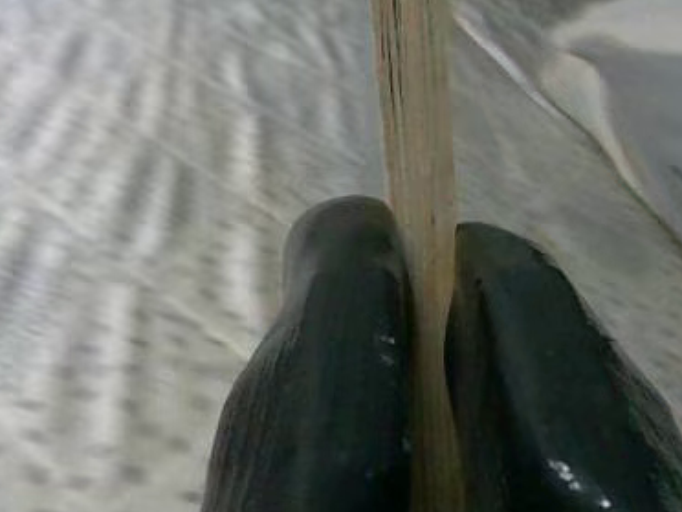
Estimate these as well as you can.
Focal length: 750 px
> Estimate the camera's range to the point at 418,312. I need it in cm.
8.8 cm.
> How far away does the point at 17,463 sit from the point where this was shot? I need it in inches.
11.9 in.
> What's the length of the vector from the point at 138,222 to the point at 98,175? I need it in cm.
5.6 cm.
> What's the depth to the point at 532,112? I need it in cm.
66.6 cm.
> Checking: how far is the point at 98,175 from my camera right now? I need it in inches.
18.4 in.
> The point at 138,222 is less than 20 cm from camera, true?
No.
